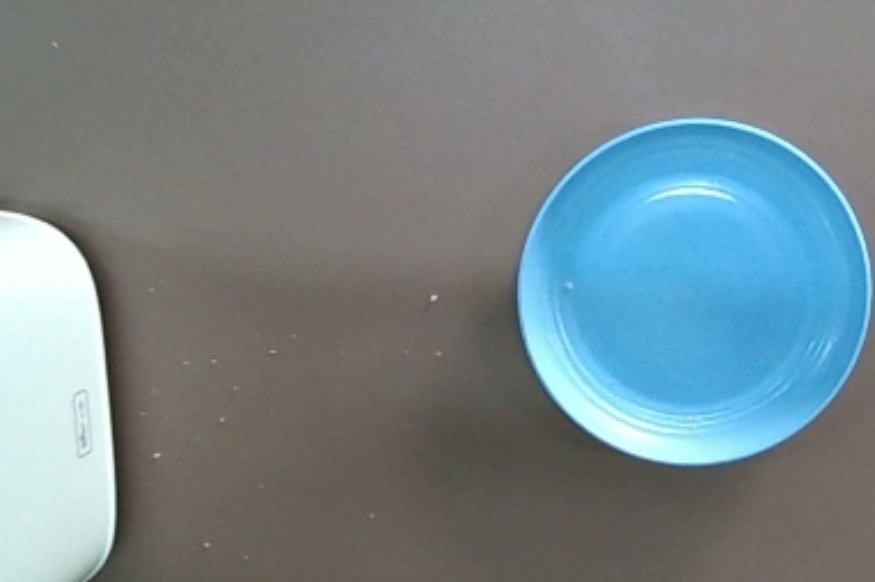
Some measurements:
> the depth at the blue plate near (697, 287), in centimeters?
51.6 centimeters
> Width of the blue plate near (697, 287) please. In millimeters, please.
198 millimeters
